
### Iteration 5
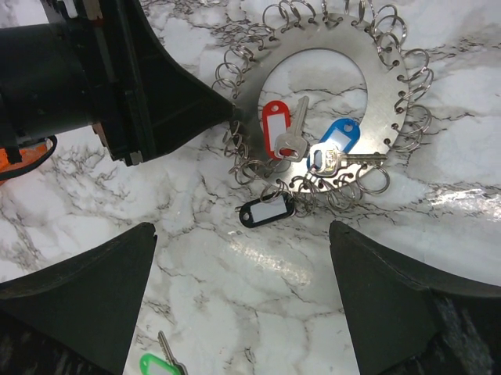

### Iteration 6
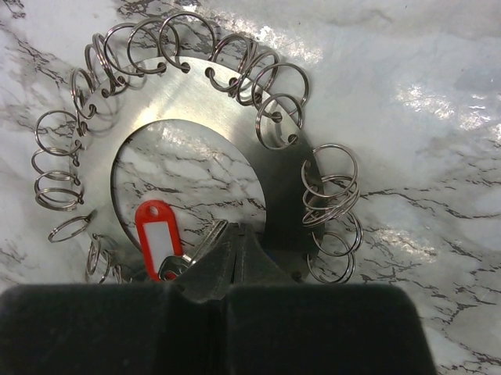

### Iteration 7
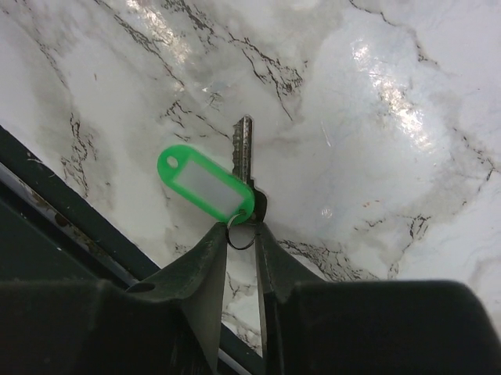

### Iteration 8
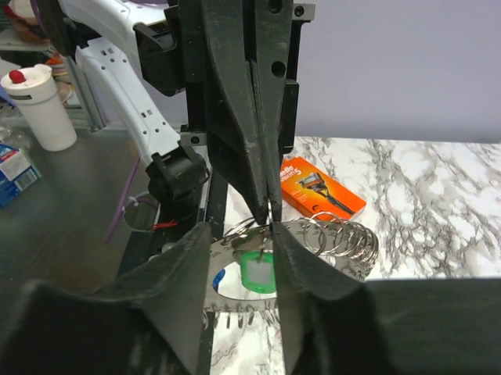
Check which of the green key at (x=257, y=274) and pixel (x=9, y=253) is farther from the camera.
Pixel (x=9, y=253).
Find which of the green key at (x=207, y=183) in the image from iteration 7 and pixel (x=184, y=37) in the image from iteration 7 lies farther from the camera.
The green key at (x=207, y=183) in the image from iteration 7.
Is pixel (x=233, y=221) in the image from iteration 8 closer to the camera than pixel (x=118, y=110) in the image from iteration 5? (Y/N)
N.
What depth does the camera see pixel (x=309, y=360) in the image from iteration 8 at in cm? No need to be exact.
About 7cm.
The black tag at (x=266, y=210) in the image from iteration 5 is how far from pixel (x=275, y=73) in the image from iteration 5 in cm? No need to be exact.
About 11cm.
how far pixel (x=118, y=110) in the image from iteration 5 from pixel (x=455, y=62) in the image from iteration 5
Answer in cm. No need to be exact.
About 22cm.
